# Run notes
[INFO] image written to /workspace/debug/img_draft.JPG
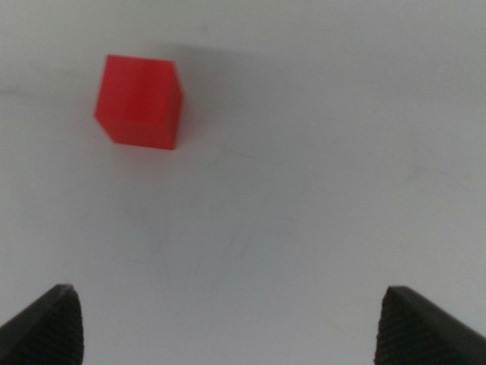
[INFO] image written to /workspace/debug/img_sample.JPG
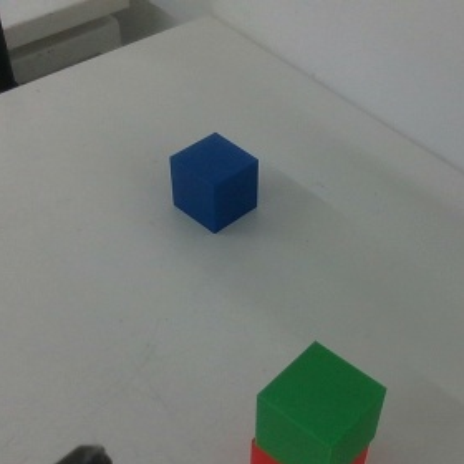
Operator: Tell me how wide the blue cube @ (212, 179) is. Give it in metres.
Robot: Approximately 0.081 metres.
